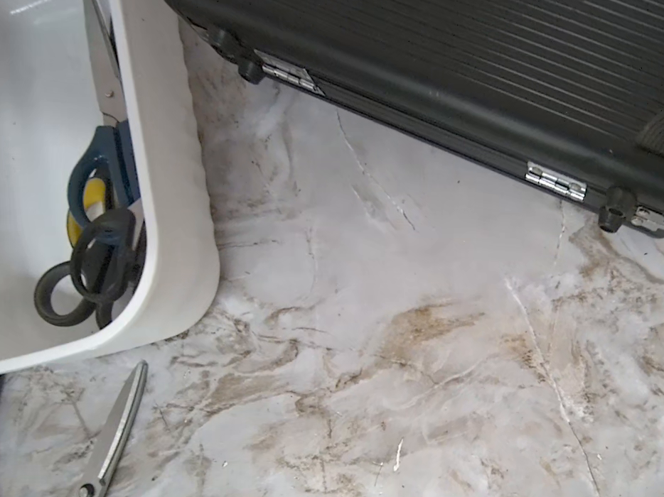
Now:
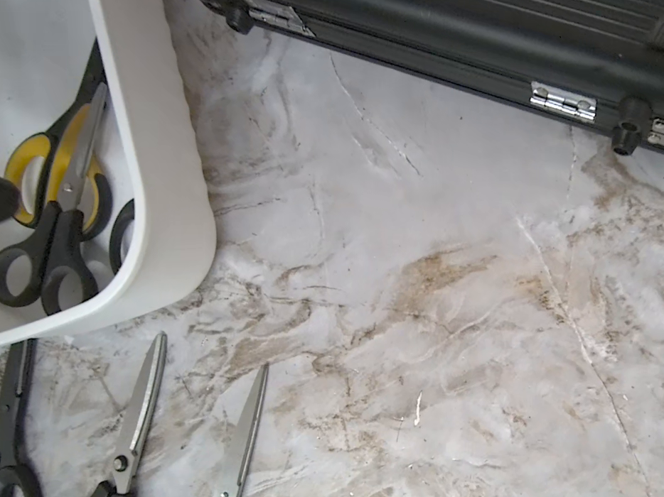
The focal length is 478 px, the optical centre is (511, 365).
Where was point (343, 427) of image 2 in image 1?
[321, 469]
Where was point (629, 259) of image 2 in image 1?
[609, 326]
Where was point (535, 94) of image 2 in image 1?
[530, 172]
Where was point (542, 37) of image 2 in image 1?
[540, 127]
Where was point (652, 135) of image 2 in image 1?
[636, 219]
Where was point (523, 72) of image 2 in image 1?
[520, 152]
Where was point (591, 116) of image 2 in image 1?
[580, 196]
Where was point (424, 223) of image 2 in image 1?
[416, 276]
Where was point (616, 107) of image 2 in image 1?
[604, 192]
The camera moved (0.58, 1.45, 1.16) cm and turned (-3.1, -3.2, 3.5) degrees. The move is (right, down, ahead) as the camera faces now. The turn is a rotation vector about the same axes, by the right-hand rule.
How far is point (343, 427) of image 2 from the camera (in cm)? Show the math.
In image 1: (321, 469)
Lens distortion: small, but non-square pixels can throw off triangulation
Depth ~ 29.1 cm
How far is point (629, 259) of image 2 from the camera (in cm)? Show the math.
In image 1: (609, 326)
Lens distortion: small, but non-square pixels can throw off triangulation
Depth ~ 26.2 cm
